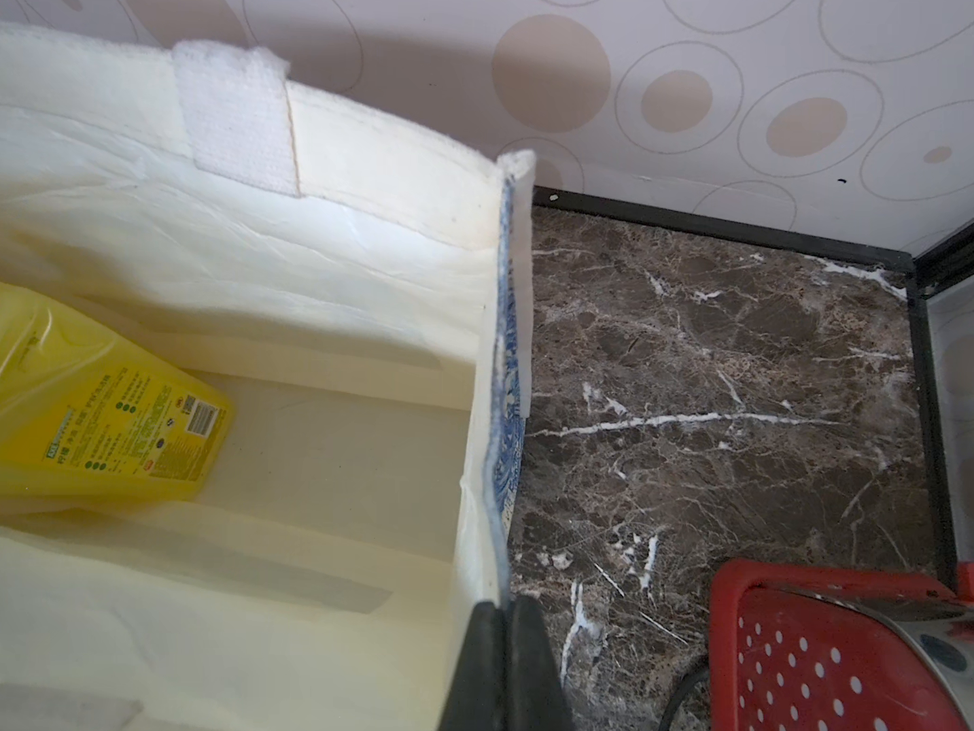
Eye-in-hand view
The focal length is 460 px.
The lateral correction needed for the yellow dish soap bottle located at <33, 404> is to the left.
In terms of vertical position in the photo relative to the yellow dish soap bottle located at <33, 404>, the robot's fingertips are further down.
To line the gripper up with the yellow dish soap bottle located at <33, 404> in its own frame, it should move 23.0 centimeters to the left and 2.7 centimeters down.
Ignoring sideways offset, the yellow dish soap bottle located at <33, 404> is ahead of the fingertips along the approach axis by 12.4 centimeters.
